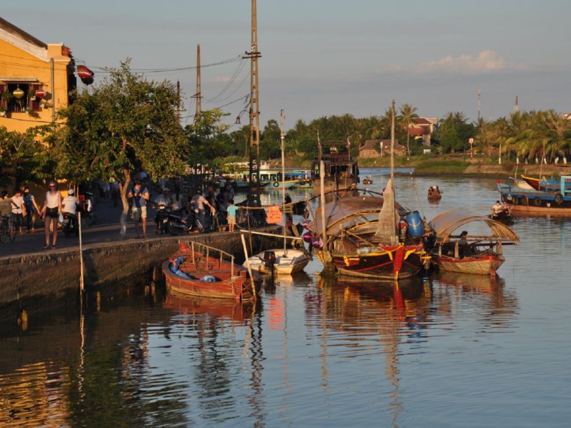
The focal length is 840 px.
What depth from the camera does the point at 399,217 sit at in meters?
33.8

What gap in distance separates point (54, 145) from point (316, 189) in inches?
1890

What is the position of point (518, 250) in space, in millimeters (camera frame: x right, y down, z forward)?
(11470, 1783, 41407)

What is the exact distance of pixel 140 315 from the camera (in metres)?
25.3

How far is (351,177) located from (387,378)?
5747 centimetres

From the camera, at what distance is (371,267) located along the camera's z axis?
31560 mm

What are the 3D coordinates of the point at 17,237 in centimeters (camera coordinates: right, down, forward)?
(-920, 81, 2921)

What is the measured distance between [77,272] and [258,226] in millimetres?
14145

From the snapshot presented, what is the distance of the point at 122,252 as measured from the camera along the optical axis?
28.1 metres

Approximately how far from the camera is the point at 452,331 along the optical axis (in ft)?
75.4

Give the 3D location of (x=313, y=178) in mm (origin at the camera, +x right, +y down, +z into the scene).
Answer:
(2599, -3337, 79218)

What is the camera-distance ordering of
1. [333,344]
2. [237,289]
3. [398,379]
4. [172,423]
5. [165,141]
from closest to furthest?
1. [172,423]
2. [398,379]
3. [333,344]
4. [237,289]
5. [165,141]

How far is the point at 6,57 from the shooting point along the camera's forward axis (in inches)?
1268

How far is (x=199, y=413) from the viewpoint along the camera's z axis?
1580 cm

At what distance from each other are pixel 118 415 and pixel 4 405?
2.36 meters

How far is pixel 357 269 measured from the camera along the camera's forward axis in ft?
105

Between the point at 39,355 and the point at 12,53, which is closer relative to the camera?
the point at 39,355

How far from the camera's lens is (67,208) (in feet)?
95.2

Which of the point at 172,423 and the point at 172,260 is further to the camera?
the point at 172,260

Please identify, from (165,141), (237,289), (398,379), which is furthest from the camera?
(165,141)

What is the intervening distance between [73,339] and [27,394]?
4.86 meters

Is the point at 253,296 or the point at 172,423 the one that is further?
the point at 253,296

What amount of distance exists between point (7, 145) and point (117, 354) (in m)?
13.8
